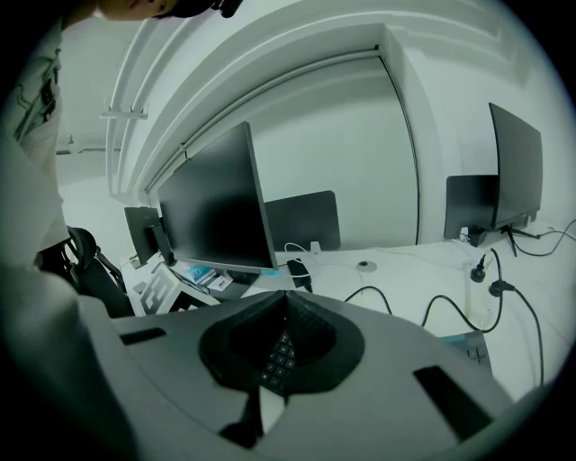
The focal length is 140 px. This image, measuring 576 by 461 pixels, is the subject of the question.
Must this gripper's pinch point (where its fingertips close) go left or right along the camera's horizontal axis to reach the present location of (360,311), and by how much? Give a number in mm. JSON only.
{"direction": "right", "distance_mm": 49}

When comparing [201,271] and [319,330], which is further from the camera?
[201,271]

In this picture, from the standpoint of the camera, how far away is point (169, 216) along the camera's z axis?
42.8 cm

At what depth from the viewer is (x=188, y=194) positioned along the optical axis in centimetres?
33.8

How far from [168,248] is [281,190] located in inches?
36.00

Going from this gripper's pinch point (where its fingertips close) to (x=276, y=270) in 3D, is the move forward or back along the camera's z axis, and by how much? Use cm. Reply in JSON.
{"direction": "forward", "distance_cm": 17.0}

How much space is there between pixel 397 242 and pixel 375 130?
2.002 feet

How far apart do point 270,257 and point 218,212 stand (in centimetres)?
16.4

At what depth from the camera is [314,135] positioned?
0.651 metres

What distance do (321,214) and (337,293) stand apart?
0.920 ft

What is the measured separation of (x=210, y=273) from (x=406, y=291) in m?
0.704

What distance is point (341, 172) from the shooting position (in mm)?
662

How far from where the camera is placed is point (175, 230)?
0.432 m

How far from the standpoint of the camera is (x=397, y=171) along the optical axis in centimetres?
54.8

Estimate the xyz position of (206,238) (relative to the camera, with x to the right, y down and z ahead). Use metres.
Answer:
(-0.228, 0.034, 0.347)

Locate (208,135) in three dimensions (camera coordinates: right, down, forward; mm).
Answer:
(-673, -764, 930)

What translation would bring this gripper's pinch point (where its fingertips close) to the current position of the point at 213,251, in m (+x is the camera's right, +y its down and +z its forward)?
(-0.199, 0.019, 0.241)

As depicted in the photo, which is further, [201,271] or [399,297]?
[201,271]

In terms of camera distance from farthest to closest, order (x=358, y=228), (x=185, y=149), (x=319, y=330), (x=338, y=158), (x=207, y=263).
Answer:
1. (x=185, y=149)
2. (x=358, y=228)
3. (x=338, y=158)
4. (x=207, y=263)
5. (x=319, y=330)

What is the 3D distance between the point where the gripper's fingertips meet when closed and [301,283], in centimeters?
30.7

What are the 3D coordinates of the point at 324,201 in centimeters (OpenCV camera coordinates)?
(13.2, -9.0, 48.1)

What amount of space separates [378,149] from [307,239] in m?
0.570

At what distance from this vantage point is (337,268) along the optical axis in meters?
0.427

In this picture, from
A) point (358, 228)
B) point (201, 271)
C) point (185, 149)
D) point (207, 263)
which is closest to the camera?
point (207, 263)

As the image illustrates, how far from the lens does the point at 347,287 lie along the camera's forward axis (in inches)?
13.08

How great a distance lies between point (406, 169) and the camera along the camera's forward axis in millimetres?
526

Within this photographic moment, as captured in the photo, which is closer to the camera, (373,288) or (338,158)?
(373,288)
